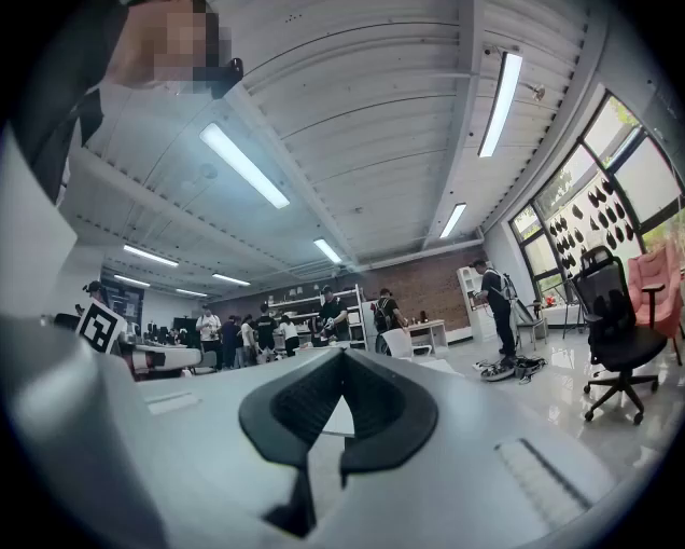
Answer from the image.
Prompt: Is the point at (424, 283) located more distant from the camera compared to the point at (425, 219)?
Response: Yes

Prompt: Which of the point at (405, 307) and the point at (226, 232) is the camera farther from?
Response: The point at (405, 307)

Prompt: I need the actual distance from the point at (320, 343) to the point at (425, 219), not the on-screen one. I need it in feet.
Response: 10.4 ft

